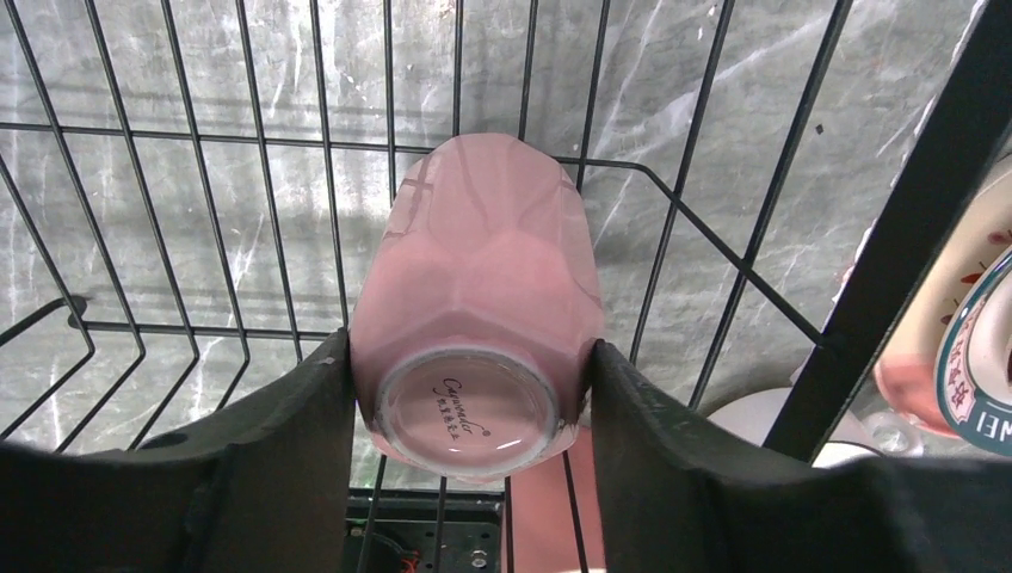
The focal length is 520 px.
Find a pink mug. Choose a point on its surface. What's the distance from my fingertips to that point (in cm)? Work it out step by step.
Where the fingertips would meet: at (483, 350), depth ≈ 14.9 cm
Pink mug: at (477, 300), depth ≈ 11.9 cm
Forward = object depth - fingertip depth = 11.9 - 14.9 = -3.0 cm
Right of the fingertips ≈ 0.0 cm
Down from the fingertips ≈ -1.5 cm
Total distance = √(forward² + right² + down²) = √((-3.0)² + 0.0² + (-1.5)²) = 3.4 cm
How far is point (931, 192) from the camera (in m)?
0.090
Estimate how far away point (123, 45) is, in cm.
20.8
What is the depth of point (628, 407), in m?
0.095
